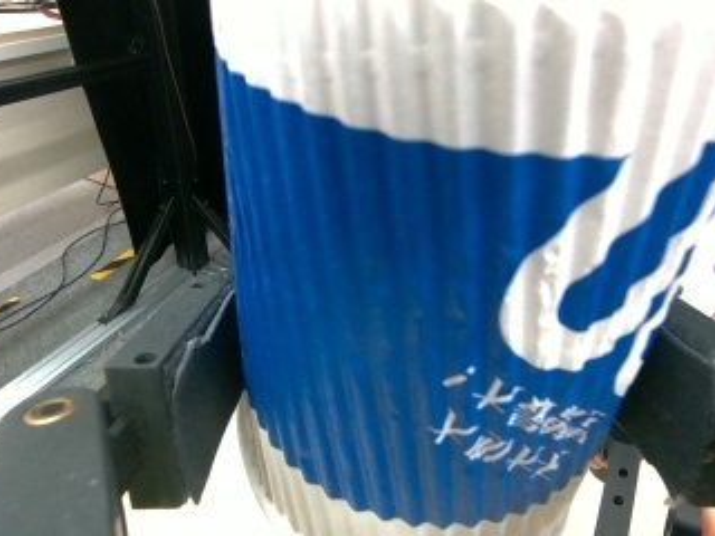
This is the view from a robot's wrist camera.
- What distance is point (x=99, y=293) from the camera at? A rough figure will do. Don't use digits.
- one hundred sixty centimetres
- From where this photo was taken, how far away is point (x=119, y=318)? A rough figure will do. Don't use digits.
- one hundred fifty-two centimetres
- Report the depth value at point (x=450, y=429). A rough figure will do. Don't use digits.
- six centimetres
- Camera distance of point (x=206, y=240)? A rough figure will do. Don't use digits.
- one hundred seventy-six centimetres
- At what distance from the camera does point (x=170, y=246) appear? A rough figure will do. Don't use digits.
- one hundred seventy-four centimetres
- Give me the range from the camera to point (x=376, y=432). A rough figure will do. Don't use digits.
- six centimetres
